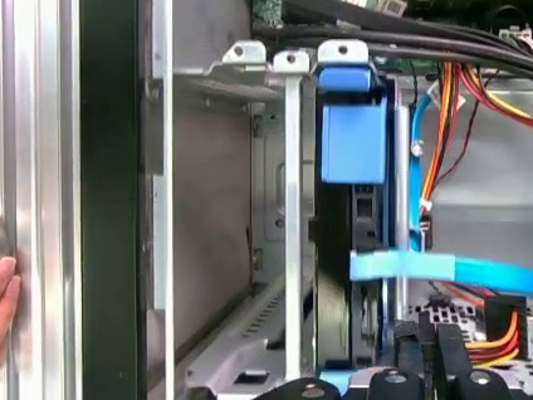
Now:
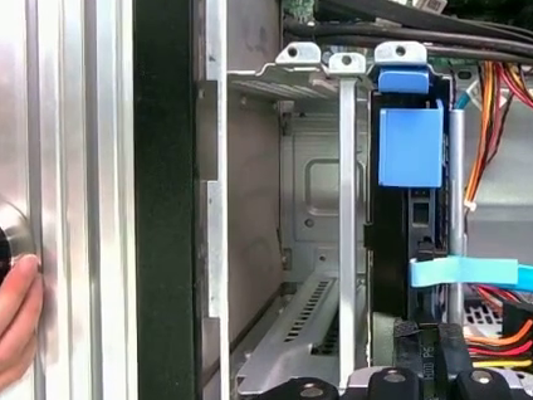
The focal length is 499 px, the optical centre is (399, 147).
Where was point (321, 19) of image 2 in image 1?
[288, 22]
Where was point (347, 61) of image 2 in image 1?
[292, 59]
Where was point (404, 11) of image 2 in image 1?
[363, 14]
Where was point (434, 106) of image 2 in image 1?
[378, 104]
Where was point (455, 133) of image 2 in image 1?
[400, 131]
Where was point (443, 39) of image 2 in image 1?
[401, 41]
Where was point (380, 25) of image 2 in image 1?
[340, 27]
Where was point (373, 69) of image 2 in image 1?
[317, 68]
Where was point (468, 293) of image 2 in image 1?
[432, 292]
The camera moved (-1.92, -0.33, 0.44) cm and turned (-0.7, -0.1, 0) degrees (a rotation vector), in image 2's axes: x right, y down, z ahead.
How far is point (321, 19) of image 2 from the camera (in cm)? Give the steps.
In image 1: (288, 22)
Lens distortion: small
With the camera's turn undone = (288, 22) rotated by (0.7, 0.1, 0) degrees = (289, 16)
Parallax in x = 289 - 321 = -32 px
Pixels from centre = 289 - 399 = -110 px
Depth = (focal length × move right - pixels from centre × move ahead) / parallax = (499 × (-1.92) - (-110) × 0.44) / (-32) = (-958.08 - (-48.4)) / (-32) = -909.68 / (-32) = 28.4 cm
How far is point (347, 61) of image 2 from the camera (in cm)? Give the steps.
In image 1: (292, 59)
Lens distortion: small
With the camera's turn undone = (292, 59) rotated by (0.7, 0.1, 0) degrees = (293, 53)
Parallax in x = 293 - 347 = -54 px
Pixels from centre = 293 - 399 = -106 px
Depth = (focal length × move right - pixels from centre × move ahead) / parallax = (499 × (-1.92) - (-106) × 0.44) / (-54) = (-958.08 - (-46.64)) / (-54) = -911.44 / (-54) = 16.9 cm
